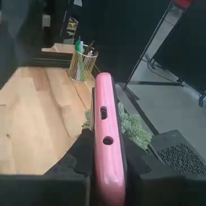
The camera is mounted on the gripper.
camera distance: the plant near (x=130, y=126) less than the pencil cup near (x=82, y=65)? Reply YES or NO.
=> YES
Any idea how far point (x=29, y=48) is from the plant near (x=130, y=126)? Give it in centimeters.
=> Approx. 24.0 cm
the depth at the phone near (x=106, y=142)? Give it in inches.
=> Approx. 2.8 in
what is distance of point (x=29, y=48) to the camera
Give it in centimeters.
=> Approx. 15.3 cm
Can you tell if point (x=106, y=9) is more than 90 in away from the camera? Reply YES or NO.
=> NO
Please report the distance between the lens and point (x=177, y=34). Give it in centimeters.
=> Approx. 254.0 cm
